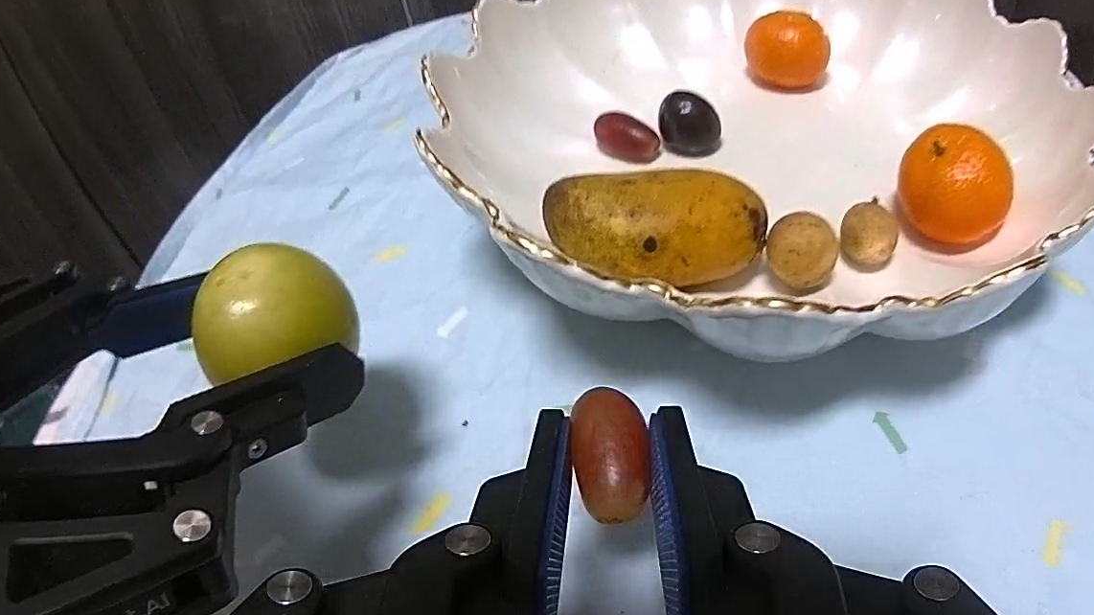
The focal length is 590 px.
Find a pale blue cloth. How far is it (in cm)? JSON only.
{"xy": [1031, 474], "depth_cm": 14.1}
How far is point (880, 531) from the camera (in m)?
0.14
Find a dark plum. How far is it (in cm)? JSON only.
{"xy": [688, 122], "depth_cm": 24.6}
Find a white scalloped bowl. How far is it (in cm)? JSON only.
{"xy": [1079, 148], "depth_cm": 16.3}
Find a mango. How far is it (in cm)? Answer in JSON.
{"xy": [657, 225], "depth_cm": 17.6}
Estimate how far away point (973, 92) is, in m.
0.24
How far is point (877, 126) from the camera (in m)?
0.26
